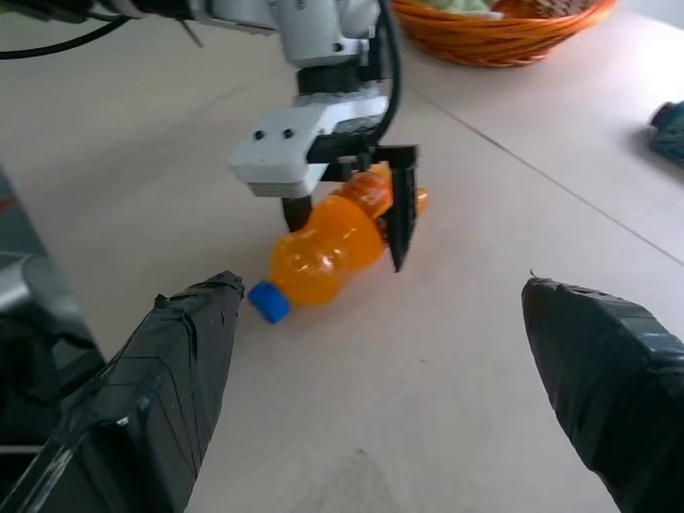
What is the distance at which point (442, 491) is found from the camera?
0.234 m

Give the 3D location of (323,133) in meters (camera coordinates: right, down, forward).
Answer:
(-0.008, -0.066, 0.222)

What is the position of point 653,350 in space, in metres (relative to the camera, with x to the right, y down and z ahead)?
(0.048, 0.014, 0.063)

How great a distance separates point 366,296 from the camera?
304mm

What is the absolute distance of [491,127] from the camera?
421 millimetres

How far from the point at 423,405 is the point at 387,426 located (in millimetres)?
26

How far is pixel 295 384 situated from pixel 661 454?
228mm

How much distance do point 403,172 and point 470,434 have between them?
0.161 m

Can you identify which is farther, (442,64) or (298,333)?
(442,64)

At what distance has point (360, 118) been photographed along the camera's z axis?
0.802 ft

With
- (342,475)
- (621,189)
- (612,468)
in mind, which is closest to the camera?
(612,468)

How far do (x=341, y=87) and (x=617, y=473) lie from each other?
222 mm

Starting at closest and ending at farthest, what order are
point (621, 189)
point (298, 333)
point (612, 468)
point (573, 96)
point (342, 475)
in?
1. point (612, 468)
2. point (342, 475)
3. point (298, 333)
4. point (621, 189)
5. point (573, 96)

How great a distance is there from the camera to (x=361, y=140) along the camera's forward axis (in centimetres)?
21.6

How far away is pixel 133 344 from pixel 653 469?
8.1 centimetres

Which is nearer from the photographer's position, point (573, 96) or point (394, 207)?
point (394, 207)

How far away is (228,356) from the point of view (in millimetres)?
94

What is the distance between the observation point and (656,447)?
0.061 meters

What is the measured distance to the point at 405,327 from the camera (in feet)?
0.956

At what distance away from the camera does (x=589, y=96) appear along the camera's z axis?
0.451m

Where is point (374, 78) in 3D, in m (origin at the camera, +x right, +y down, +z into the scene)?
(0.021, -0.105, 0.245)

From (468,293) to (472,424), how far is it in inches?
3.65
